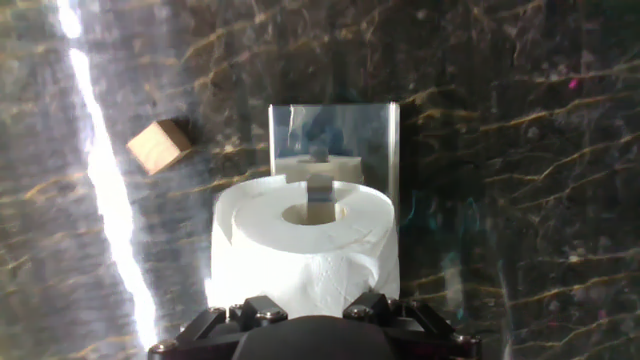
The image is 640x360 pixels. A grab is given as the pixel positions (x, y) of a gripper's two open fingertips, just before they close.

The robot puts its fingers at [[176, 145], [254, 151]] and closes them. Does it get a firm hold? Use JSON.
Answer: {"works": false, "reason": "finger_hits_object"}

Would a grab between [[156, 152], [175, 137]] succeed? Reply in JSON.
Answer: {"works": false, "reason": "too_narrow"}

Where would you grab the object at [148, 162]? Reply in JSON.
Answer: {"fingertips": [[130, 129], [202, 157]]}

